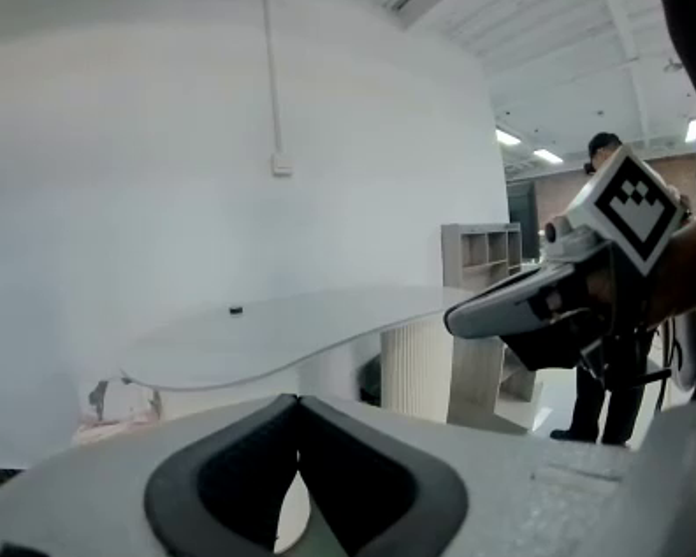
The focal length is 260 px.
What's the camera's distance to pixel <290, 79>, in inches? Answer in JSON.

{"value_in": 41.8}

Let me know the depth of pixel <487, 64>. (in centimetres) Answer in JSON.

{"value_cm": 209.6}

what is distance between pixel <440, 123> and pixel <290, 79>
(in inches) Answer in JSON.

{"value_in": 41.6}

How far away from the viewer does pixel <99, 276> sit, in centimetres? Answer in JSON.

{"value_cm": 71.7}

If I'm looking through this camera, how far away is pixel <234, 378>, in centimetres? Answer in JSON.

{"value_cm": 45.5}

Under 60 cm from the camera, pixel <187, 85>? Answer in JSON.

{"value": false}

